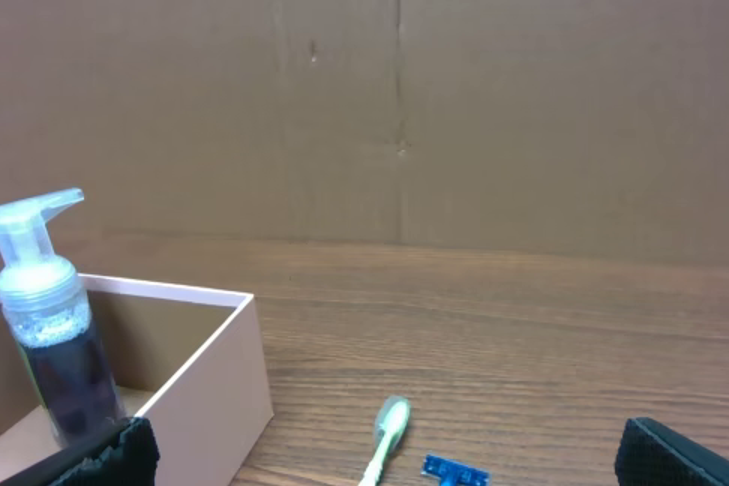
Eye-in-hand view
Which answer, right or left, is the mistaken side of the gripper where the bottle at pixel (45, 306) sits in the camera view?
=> right
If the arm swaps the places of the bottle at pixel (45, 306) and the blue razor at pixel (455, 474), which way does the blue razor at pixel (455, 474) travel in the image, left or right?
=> left
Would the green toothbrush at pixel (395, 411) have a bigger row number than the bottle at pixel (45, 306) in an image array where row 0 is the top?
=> yes
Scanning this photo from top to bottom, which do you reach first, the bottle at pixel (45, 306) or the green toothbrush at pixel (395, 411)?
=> the bottle
